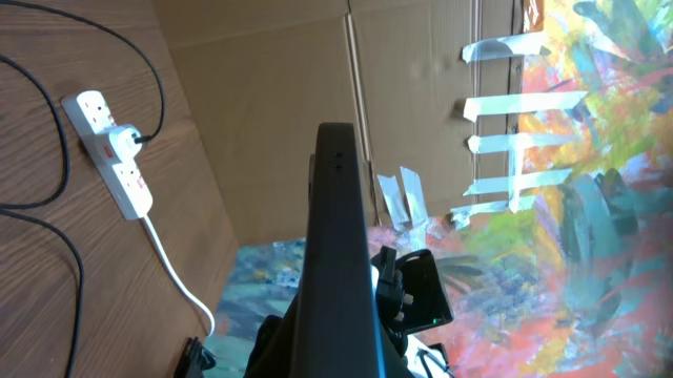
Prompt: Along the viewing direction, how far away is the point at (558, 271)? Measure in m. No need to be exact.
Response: about 1.18 m

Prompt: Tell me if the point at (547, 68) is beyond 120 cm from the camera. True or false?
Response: false

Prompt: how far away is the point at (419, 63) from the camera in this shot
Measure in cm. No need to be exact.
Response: about 86 cm

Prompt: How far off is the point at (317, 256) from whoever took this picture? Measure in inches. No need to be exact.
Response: about 3 in

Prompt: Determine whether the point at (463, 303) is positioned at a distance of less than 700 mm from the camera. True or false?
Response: false

